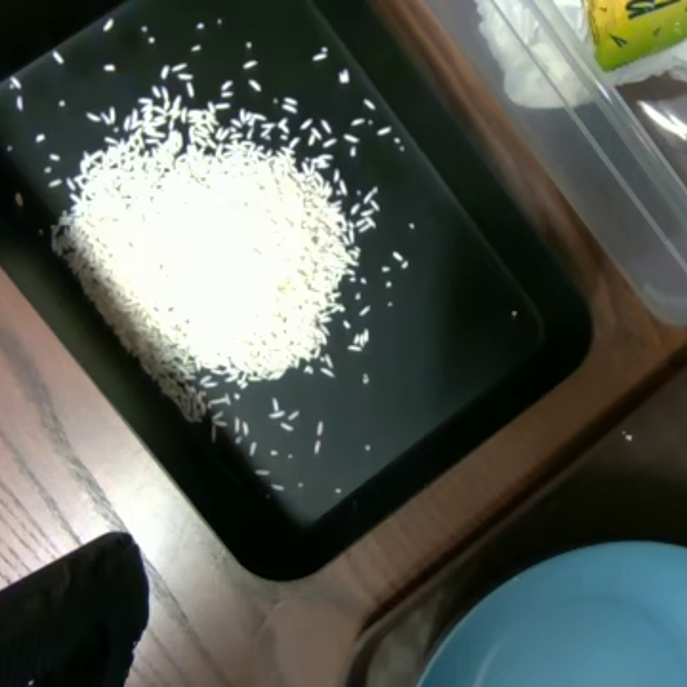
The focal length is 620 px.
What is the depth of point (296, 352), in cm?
29.4
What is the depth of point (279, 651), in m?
0.295
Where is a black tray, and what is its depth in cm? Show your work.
Location: (481, 333)
Endpoints: (62, 341), (412, 64)
Span in the image = √((412 - 62)² + (341 - 64)²) = 446 px
Physical span ≈ 20.6 cm
Depth = focal length · physical span / span in the image = 620 · 20.6 / 446 = 28.6 cm
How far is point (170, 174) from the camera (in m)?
0.287
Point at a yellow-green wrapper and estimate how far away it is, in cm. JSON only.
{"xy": [638, 27], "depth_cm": 27.8}
